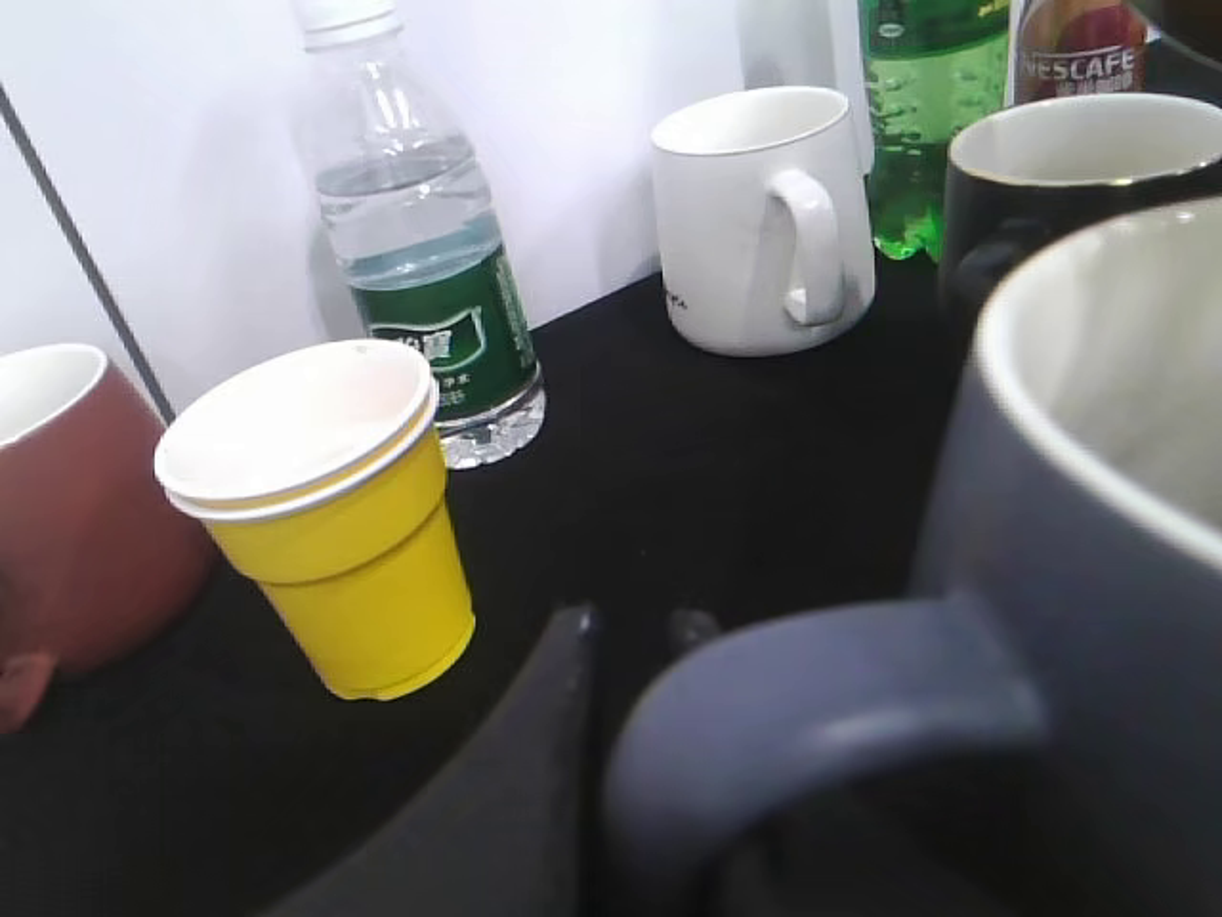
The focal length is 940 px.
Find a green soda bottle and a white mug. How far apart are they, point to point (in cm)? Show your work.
Green soda bottle: at (930, 98), depth: about 40.2 cm
White mug: at (758, 222), depth: about 36.0 cm
Offset in the image plane: about 10.0 cm
Depth offset = 40.2 - 36.0 = 4.2 cm
Total distance = sqrt(offset in the image plane^2 + depth offset^2) = sqrt(10.0^2 + 4.2^2) = 10.8 cm
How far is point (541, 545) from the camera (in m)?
0.306
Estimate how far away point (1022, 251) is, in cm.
27.6
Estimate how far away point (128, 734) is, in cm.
27.0
